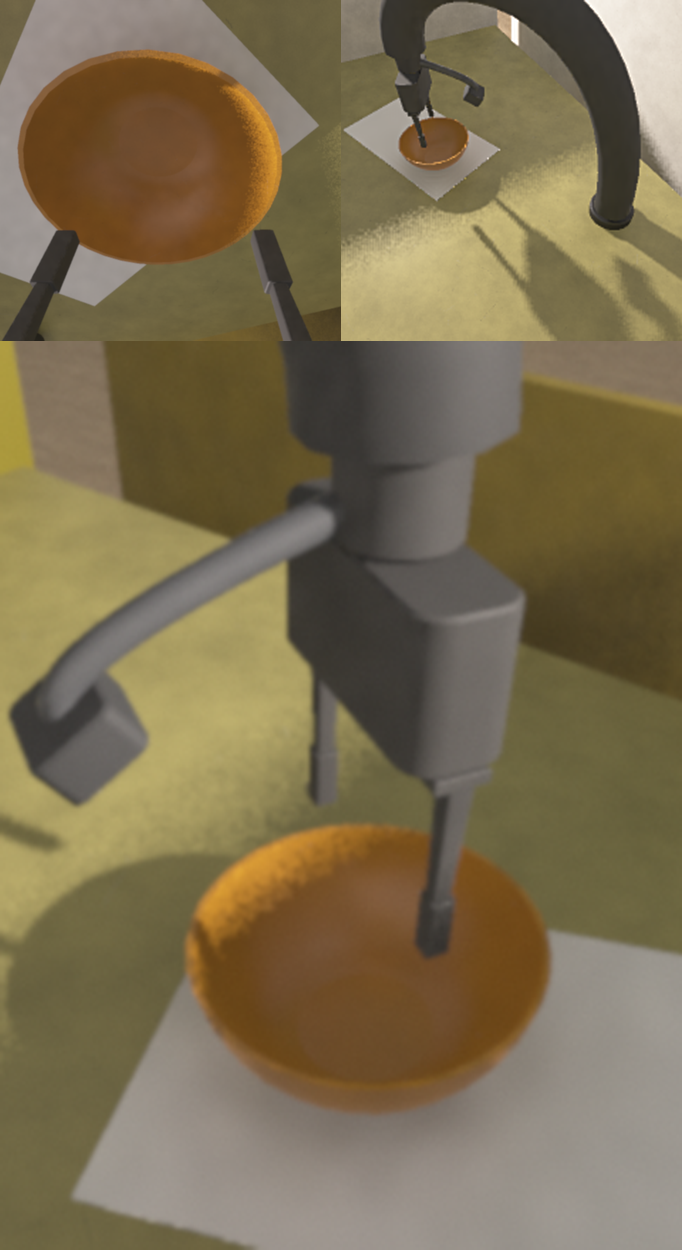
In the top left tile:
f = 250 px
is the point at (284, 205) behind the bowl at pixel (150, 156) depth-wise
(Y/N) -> Y
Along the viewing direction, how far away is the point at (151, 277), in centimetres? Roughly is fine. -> Maybe 33 cm.
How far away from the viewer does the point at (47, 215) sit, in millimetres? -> The depth is 174 mm.
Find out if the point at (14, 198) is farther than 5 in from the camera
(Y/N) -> Y
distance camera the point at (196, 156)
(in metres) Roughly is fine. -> About 0.21 m from the camera.
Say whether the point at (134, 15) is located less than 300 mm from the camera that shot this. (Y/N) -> Y
